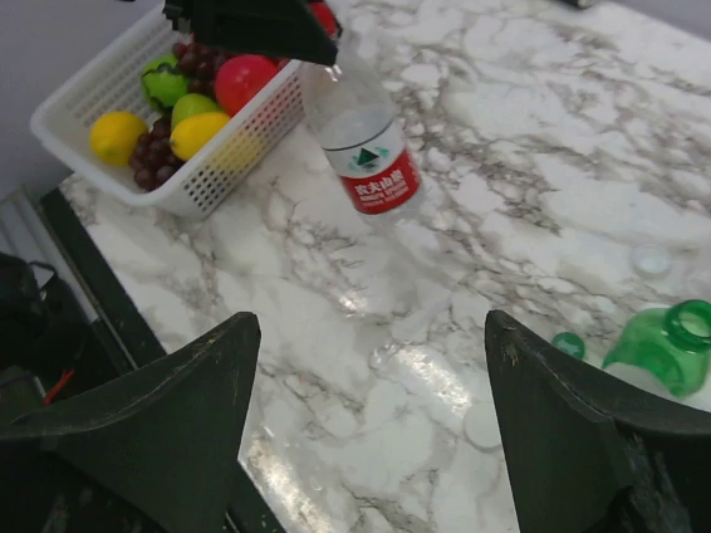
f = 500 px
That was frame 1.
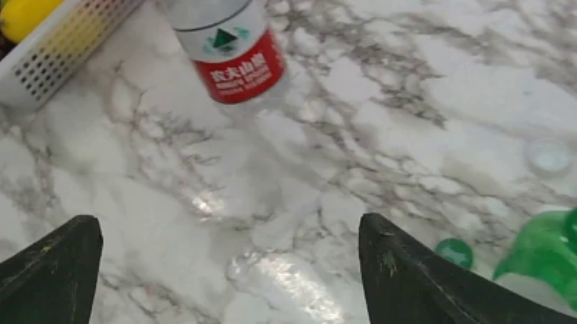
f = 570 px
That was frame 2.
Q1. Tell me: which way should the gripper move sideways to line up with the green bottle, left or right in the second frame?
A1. right

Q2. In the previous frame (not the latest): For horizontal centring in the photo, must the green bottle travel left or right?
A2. left

